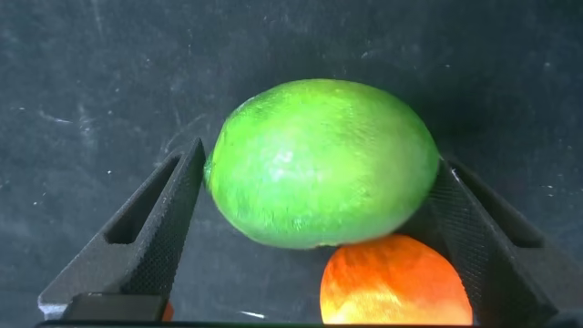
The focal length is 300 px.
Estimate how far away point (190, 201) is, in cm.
11.0
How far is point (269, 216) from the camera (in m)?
0.091
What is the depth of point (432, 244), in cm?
16.2
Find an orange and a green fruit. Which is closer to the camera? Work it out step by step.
Orange: pixel (392, 282), depth ≈ 13.3 cm
Green fruit: pixel (322, 164), depth ≈ 8.5 cm
Depths: 8.5 < 13.3
Answer: green fruit
